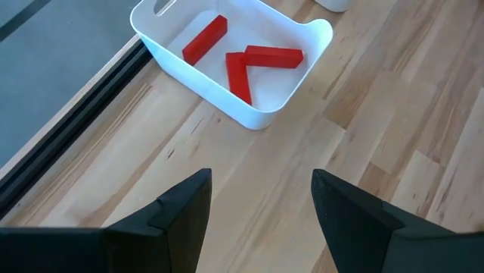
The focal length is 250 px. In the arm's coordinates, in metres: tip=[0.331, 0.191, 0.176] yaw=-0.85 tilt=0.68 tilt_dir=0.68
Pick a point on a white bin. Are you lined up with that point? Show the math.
White bin: at (261, 26)
Going straight down, the gripper lands at: (248, 207)
Error right in the picture ≈ 0.019 m
Error up in the picture ≈ 0.237 m
Picture right, in the arm's axes = (cos(yaw), sin(yaw)) = (cos(-0.85), sin(-0.85)) = (0.660, -0.751)
Picture up, in the arm's axes = (-sin(yaw), cos(yaw)) = (0.751, 0.660)
Move = error right * picture right + error up * picture up = 0.019 * (0.660, -0.751) + 0.237 * (0.751, 0.660) = (0.191, 0.142) m
Goal = tip + move = (0.331, 0.191) + (0.191, 0.142) = (0.522, 0.333) m
Length of the move = sqrt(0.191^2 + 0.142^2) = 0.238 m
Lined up (within 0.02 m)? 0.238 >= 0.02, so no
